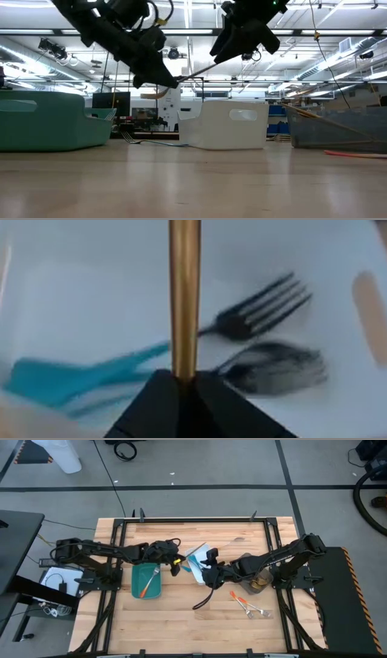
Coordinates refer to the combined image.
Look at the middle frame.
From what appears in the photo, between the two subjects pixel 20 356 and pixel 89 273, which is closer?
pixel 20 356

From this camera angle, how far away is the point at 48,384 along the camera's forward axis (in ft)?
0.681

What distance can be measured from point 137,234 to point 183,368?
0.181 meters

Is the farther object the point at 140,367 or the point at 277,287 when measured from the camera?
the point at 277,287

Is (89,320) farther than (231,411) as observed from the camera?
Yes

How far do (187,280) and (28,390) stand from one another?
12.9cm

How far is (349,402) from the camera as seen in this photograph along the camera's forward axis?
0.259 meters

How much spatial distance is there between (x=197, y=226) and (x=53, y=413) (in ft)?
0.307

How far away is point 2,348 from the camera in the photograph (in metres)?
0.223

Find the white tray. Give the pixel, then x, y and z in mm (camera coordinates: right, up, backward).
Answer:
[334,259], at (84, 42, -280)

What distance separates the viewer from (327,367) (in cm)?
27.9

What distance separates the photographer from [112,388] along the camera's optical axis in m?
0.234

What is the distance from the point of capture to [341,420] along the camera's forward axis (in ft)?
0.862

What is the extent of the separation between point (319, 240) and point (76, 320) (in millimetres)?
153

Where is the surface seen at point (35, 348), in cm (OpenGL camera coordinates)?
(-8.6, -1.0, -23.8)

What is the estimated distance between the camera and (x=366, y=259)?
0.256 metres

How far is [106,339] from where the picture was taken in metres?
0.256

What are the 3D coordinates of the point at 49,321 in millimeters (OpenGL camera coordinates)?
(-82, 4, -250)
